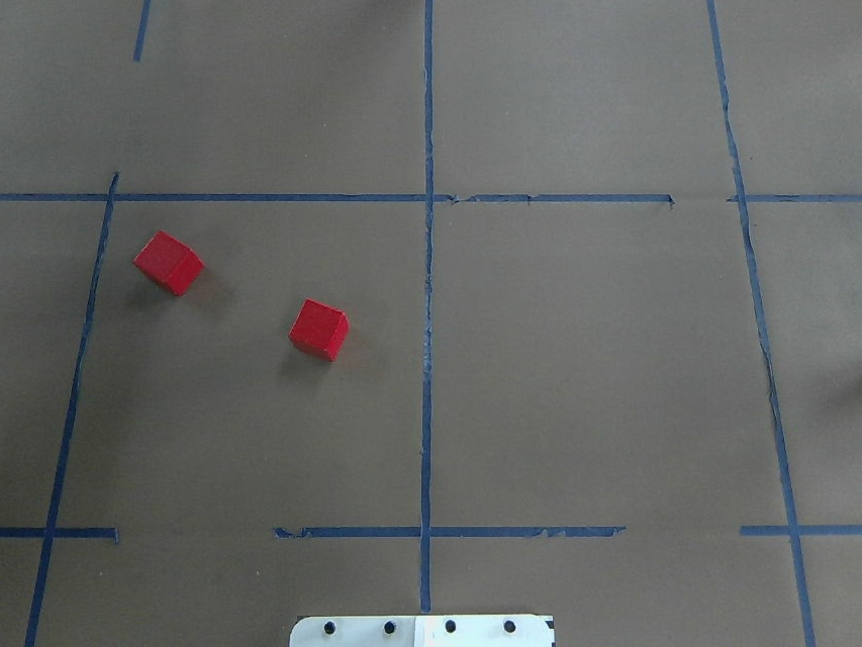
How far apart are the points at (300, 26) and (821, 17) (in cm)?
73.4
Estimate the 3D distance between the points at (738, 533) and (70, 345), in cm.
78.0
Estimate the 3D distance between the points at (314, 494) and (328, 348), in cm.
16.0
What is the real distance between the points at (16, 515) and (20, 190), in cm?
39.9
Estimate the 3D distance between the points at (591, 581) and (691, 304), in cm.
34.0
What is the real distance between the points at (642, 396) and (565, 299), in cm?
14.4
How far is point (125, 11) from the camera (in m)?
0.992
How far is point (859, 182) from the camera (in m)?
0.910
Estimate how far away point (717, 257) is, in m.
0.872
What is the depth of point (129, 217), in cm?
88.6
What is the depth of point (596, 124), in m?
0.939
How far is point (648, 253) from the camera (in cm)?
87.4
